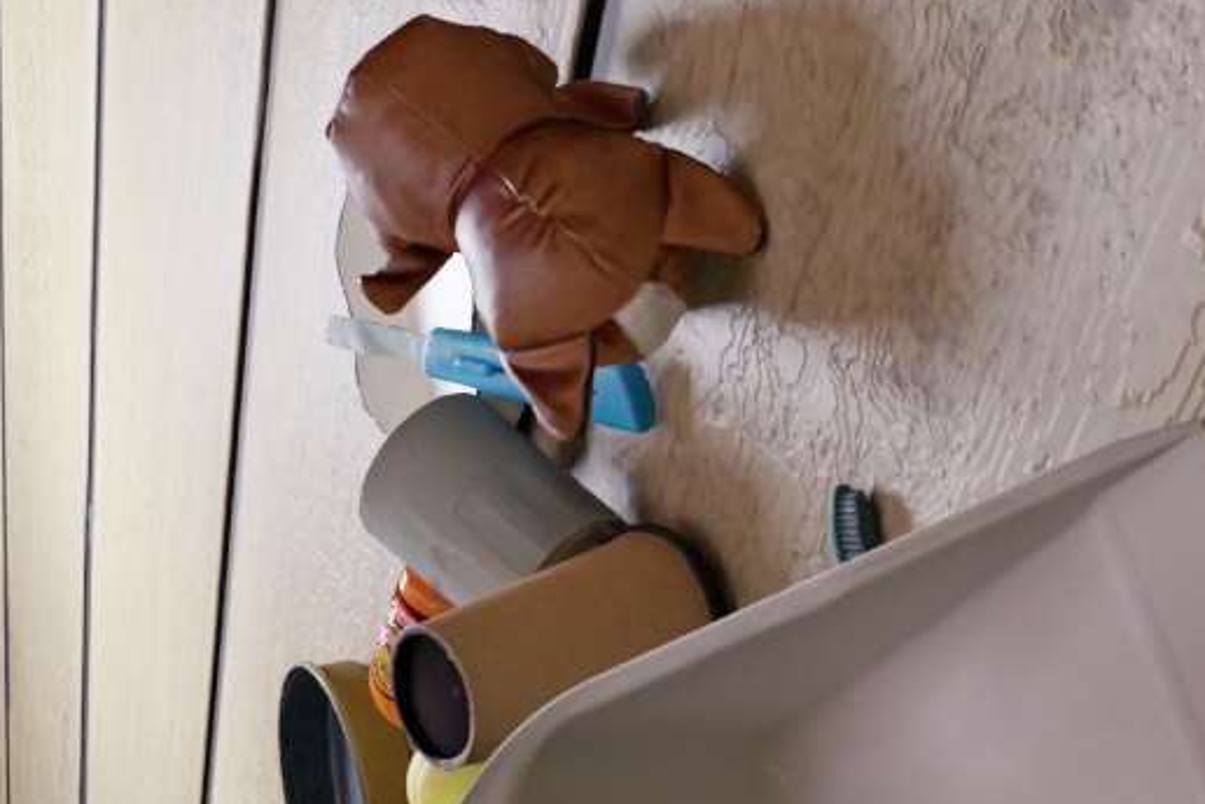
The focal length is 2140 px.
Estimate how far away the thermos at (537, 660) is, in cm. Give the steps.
Edges: (397, 725), (696, 546)
Actual size across the view ≈ 14.6 cm
Size in pixels = √((696 − 397)² + (725 − 546)²) = 348 px
Distance = focal length × actual size / size in pixels = 2140 × 14.6 / 348 = 89.8 cm
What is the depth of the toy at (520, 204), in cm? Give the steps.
Edges: (349, 72), (645, 351)
Actual size across the view ≈ 16.8 cm
Size in pixels = √((645 − 349)² + (351 − 72)²) = 407 px
Distance = focal length × actual size / size in pixels = 2140 × 16.8 / 407 = 88.3 cm
